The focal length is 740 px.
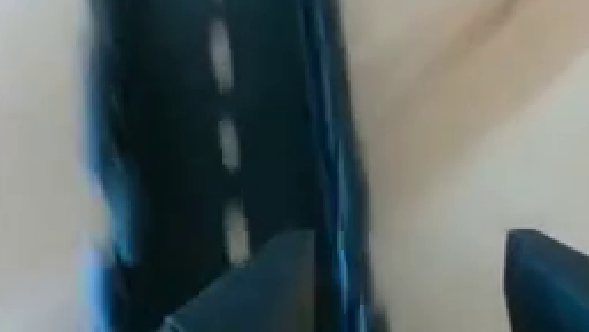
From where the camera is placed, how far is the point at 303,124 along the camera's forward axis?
7.91 inches

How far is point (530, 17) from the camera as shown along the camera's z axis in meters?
0.225

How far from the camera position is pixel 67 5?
21.9 cm

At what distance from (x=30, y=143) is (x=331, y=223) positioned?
84 millimetres

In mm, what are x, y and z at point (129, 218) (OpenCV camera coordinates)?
(-41, 13, 191)

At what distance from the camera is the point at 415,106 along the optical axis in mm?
212

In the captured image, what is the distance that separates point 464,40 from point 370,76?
1.27 inches

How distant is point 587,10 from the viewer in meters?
0.226

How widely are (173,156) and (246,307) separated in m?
0.122

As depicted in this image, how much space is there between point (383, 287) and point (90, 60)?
103mm

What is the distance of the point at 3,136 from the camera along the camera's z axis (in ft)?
0.668

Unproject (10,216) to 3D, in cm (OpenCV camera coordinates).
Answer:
(-7.3, 1.3, 19.6)

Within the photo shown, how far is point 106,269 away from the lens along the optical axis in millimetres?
190

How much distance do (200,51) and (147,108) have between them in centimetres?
2.2

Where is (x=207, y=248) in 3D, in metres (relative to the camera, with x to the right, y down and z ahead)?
(-0.022, 0.020, 0.188)

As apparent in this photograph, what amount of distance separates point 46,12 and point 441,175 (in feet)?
0.402

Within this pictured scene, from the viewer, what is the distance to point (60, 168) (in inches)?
7.92

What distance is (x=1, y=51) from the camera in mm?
213
